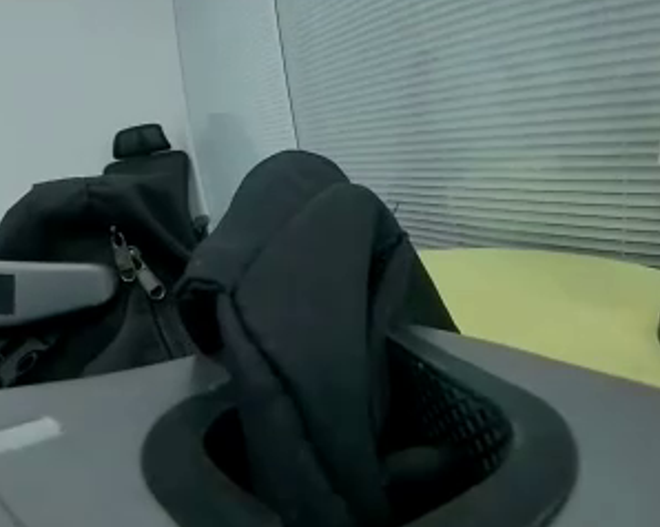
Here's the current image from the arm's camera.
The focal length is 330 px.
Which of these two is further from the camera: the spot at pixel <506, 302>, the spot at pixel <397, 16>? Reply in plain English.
Out of the spot at pixel <506, 302> and the spot at pixel <397, 16>, the one further from the camera is the spot at pixel <397, 16>.
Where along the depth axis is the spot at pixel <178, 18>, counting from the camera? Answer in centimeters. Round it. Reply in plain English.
The distance from the camera to the spot at pixel <178, 18> is 152cm.
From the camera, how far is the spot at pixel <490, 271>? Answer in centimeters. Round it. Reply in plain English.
The camera sees the spot at pixel <490, 271> at a depth of 61cm.
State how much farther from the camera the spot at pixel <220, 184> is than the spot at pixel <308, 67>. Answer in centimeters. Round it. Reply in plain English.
Compared with the spot at pixel <308, 67>, the spot at pixel <220, 184> is farther from the lens by 83cm.
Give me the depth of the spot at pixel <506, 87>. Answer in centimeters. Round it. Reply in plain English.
In this image, the depth of the spot at pixel <506, 87> is roughly 51cm.
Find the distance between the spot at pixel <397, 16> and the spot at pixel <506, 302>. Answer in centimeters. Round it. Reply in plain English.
distance from the spot at pixel <397, 16> to the spot at pixel <506, 302> is roughly 64cm
